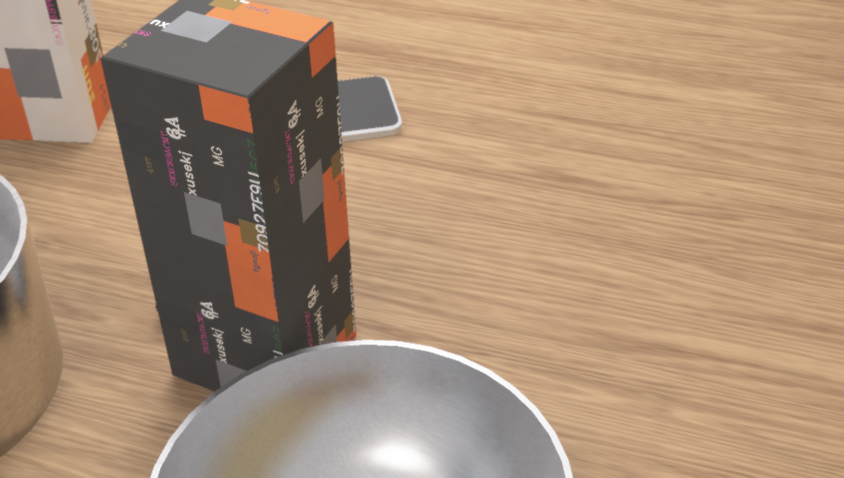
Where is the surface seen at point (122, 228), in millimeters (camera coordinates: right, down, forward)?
(-190, -7, 714)

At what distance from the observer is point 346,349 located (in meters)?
0.554

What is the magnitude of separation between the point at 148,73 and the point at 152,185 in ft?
0.212

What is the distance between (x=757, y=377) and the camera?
1.993ft

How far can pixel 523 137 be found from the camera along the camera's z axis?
785 mm

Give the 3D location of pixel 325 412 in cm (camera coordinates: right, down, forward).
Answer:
(-4.8, 8.6, 55.8)

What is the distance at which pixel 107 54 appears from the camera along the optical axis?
488 millimetres

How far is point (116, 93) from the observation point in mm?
496

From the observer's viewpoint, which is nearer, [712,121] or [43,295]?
[43,295]

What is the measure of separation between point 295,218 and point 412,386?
0.340 ft

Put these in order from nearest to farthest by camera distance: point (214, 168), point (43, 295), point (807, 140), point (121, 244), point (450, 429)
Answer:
point (214, 168) < point (450, 429) < point (43, 295) < point (121, 244) < point (807, 140)

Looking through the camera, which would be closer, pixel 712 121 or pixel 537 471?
pixel 537 471

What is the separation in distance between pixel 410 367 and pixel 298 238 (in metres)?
0.086

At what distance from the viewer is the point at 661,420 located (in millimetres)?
585

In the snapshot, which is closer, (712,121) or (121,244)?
(121,244)

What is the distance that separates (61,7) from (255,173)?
0.312 meters

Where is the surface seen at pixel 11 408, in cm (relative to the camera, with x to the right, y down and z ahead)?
(-20.7, 8.6, 56.7)

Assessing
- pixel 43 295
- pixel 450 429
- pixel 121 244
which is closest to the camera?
pixel 450 429

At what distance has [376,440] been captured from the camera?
559mm

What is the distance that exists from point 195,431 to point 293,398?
5.4 centimetres

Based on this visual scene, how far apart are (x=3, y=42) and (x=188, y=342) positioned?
284 millimetres

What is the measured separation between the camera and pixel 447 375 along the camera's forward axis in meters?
0.550

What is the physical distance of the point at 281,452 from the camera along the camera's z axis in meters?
0.549
